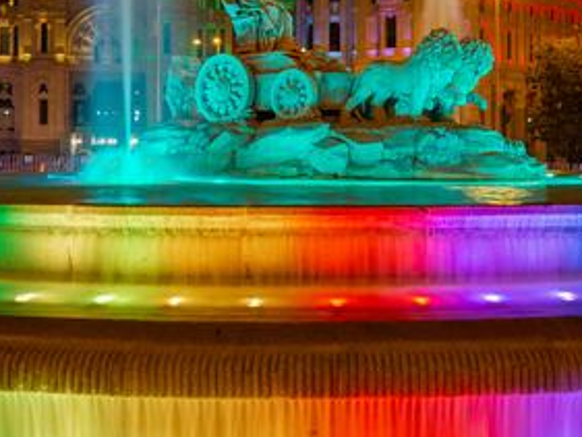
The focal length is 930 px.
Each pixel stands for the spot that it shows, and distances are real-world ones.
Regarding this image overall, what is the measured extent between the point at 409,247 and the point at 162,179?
10.0 meters

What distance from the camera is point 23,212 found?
859 centimetres

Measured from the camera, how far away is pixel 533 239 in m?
8.35

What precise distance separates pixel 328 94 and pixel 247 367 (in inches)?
495

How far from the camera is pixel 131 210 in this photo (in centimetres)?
830

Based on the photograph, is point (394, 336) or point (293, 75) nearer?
point (394, 336)

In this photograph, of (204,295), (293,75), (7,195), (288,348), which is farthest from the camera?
(293,75)

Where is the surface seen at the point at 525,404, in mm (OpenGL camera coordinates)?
(1471, -1160, -5876)

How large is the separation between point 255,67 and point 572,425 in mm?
12623

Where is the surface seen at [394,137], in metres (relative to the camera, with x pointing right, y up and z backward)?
(1.92, 1.50, -16.99)

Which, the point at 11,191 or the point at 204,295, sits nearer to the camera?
the point at 204,295

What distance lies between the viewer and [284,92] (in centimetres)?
1728

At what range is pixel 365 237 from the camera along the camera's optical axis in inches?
324

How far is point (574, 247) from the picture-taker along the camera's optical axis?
27.7ft

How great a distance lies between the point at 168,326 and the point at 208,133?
11997 mm

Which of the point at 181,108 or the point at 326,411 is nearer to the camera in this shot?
the point at 326,411

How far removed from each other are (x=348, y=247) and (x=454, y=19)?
72890 mm

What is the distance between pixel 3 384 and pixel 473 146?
12.8 metres

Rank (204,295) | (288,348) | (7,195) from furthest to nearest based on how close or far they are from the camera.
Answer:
1. (7,195)
2. (204,295)
3. (288,348)

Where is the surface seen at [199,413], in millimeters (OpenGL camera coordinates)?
(-564, -1208, -5921)

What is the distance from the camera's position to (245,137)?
17152 millimetres

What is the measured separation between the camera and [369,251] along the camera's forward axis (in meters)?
8.23

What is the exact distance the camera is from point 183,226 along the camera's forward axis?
827cm
